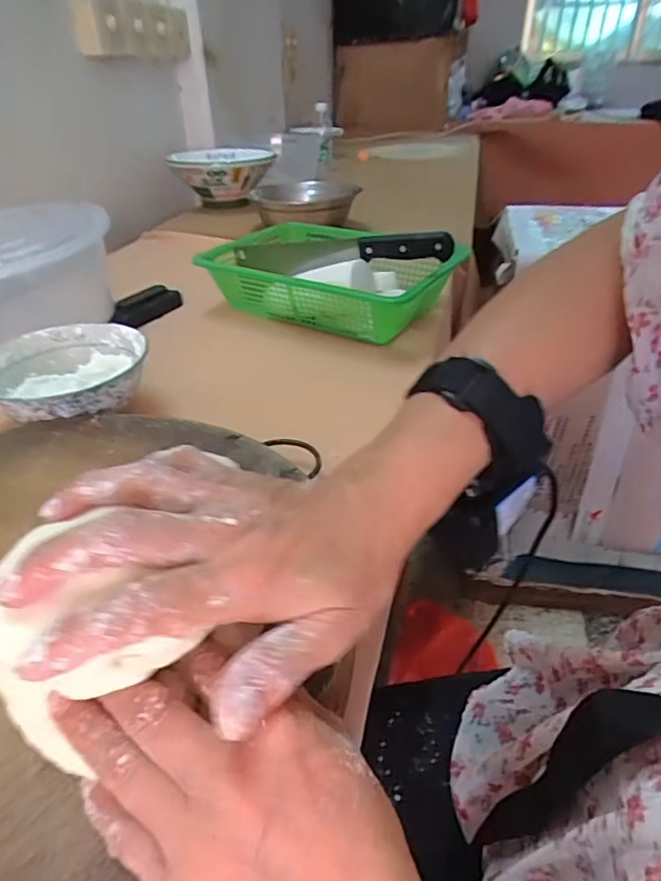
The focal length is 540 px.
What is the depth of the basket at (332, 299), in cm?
71.2
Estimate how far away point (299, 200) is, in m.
0.952
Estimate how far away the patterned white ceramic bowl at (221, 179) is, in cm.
116.0
